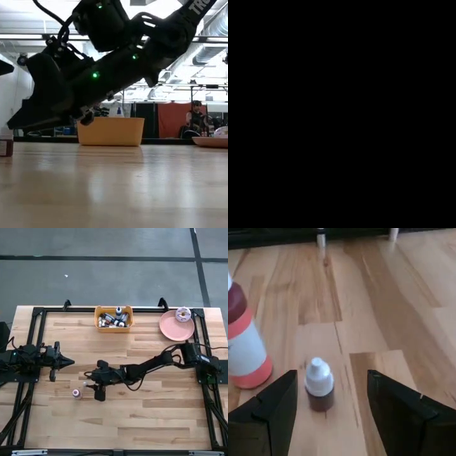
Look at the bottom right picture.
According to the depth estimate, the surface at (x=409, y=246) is 301mm from the camera.
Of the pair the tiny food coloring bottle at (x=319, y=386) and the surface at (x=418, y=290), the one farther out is the surface at (x=418, y=290).
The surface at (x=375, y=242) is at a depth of 311mm.
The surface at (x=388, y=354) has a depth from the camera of 176mm.
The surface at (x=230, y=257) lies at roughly 283mm from the camera.
